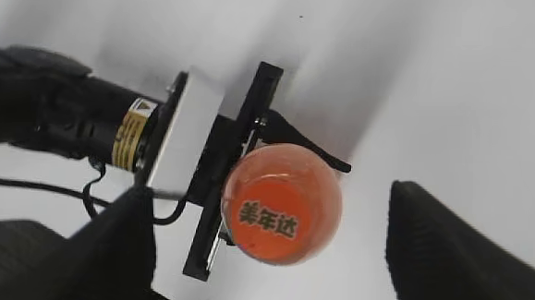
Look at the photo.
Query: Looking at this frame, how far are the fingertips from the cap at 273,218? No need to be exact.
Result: 4 cm
